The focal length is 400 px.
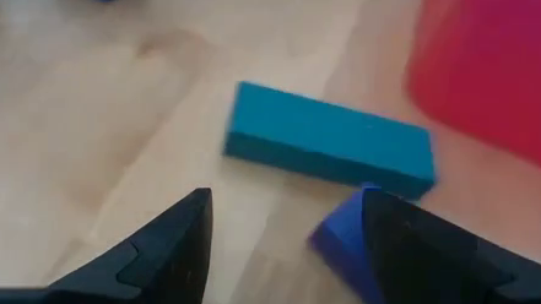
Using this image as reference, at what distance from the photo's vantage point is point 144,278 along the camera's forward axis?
0.197 ft

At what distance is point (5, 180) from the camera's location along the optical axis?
0.375 ft

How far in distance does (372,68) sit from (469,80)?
4.5 cm

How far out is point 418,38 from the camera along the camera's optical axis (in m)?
0.192

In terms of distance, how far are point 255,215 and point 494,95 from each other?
0.100m

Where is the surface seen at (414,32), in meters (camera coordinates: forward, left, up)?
(0.209, -0.074, 0.062)

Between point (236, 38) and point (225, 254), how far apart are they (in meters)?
0.099

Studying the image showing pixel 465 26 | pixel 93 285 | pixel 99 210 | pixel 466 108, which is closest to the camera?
pixel 93 285

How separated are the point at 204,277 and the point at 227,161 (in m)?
0.050

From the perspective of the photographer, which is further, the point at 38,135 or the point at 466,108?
the point at 466,108

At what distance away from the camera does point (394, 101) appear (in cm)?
17.5

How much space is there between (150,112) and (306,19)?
96 mm

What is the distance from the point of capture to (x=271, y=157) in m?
0.135

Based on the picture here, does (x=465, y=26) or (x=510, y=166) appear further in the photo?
(x=510, y=166)

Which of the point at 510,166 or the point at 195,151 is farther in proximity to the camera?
the point at 510,166

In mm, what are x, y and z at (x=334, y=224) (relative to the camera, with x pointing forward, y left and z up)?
(115, -18, -21)

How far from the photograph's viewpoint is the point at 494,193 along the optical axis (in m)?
0.158

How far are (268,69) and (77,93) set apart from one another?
0.076 meters

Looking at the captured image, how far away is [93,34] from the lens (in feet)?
0.512

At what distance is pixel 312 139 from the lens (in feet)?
0.436

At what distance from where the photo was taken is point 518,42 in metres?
0.131

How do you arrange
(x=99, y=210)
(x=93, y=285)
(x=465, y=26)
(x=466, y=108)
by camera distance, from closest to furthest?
1. (x=93, y=285)
2. (x=99, y=210)
3. (x=465, y=26)
4. (x=466, y=108)

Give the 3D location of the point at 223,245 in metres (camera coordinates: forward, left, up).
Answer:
(0.120, 0.014, -0.028)
